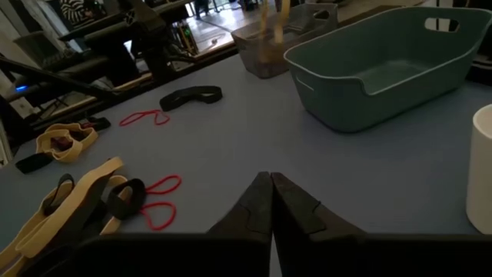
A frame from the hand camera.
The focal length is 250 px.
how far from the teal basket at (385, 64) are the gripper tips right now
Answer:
around 14.6 inches
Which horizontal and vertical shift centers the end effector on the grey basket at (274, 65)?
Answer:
right 1.5 inches; up 0.8 inches
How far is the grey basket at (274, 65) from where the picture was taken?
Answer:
around 19.2 inches
